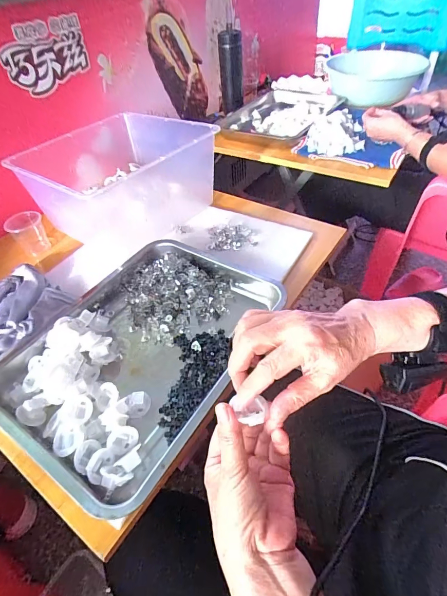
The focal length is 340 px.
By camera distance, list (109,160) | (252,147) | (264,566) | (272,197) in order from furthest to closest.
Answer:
1. (272,197)
2. (252,147)
3. (109,160)
4. (264,566)

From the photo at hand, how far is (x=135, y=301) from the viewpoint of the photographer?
1.797ft

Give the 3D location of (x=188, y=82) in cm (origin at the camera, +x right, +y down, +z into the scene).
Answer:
(-9.7, -60.3, 94.8)

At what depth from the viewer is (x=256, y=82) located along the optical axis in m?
1.088

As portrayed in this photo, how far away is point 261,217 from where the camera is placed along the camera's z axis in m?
0.705

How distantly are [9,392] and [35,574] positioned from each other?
61.2 centimetres

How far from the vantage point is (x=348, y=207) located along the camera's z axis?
1132mm

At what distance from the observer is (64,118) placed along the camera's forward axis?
2.442ft

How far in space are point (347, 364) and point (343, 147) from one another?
2.385ft

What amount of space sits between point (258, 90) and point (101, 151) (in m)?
0.621

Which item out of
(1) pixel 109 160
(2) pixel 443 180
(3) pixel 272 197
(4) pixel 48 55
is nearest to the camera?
(4) pixel 48 55

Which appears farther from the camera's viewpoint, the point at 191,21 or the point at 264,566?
the point at 191,21

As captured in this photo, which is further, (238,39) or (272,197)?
(272,197)

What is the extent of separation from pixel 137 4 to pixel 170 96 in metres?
0.248

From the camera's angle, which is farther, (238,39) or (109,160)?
(238,39)

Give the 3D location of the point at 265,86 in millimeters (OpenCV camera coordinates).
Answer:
(140, -707, 1127)

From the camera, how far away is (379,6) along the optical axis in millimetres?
1124

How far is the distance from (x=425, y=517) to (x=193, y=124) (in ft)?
2.325

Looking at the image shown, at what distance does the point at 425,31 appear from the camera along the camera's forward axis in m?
1.169

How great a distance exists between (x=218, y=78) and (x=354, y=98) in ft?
1.351

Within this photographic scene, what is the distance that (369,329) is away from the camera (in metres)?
0.327

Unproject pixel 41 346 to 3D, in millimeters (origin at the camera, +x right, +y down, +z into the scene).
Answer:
(-262, 70, 485)

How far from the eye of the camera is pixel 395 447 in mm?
409
